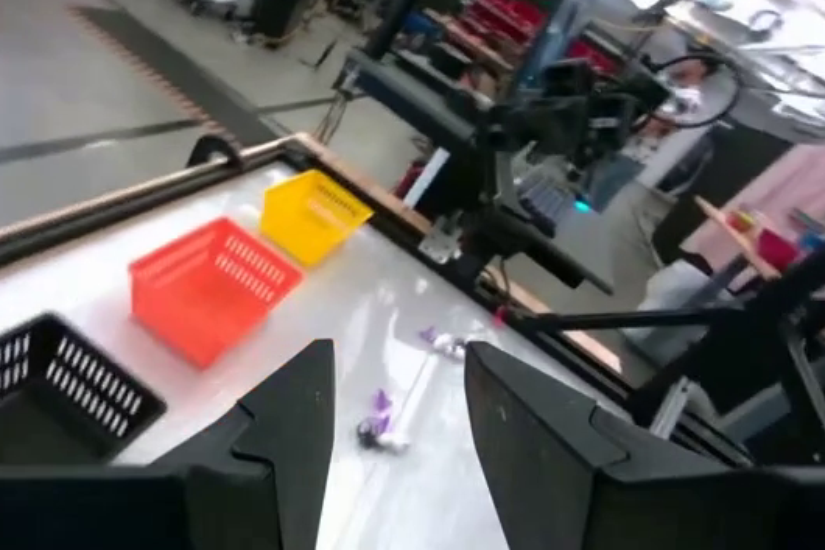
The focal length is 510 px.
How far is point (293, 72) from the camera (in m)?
4.189
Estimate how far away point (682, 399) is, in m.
0.754
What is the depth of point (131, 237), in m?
0.536
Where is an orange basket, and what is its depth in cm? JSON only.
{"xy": [212, 282], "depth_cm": 54.0}
